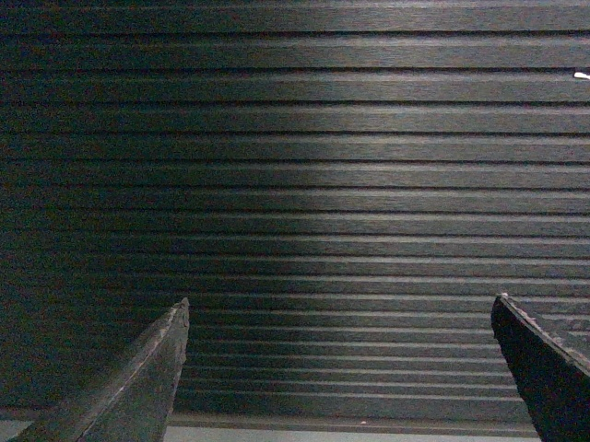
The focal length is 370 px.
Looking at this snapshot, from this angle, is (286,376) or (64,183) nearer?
(64,183)

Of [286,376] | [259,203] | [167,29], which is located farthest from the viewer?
[286,376]

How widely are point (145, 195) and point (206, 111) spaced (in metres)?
0.09

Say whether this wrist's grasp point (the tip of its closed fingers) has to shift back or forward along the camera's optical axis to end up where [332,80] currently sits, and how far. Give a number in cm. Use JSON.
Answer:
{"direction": "forward", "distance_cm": 16.4}

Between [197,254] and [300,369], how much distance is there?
7.40 inches

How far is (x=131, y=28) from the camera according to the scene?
0.828ft

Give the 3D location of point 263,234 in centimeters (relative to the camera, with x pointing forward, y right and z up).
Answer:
(33.5, -3.5, -0.5)

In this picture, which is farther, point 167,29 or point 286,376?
point 286,376

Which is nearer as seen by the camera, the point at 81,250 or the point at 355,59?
the point at 355,59

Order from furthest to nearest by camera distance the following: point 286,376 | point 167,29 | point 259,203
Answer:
1. point 286,376
2. point 259,203
3. point 167,29

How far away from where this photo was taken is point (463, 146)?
28.8cm

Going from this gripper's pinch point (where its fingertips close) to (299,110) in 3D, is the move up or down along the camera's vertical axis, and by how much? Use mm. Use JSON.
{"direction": "up", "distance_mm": 111}

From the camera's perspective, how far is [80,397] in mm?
69

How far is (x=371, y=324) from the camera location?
15.37 inches

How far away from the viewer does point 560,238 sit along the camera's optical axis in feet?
1.08

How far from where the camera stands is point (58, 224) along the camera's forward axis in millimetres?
330

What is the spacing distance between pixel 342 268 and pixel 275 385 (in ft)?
0.63

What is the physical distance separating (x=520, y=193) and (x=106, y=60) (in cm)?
33.7

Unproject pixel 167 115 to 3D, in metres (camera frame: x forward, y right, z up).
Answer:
(0.281, -0.103, 0.086)

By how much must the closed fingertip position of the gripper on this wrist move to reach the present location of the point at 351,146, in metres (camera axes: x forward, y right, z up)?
(0.188, 0.029, 0.087)

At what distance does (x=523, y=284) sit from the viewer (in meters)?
0.35

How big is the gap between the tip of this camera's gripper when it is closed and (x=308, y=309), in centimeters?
28.7

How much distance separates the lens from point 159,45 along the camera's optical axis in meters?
0.26

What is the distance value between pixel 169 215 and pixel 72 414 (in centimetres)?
27.4

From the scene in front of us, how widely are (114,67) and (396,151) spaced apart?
0.715 feet

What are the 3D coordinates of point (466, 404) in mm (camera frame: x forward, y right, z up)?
(453, 201, -217)

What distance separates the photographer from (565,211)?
316 millimetres
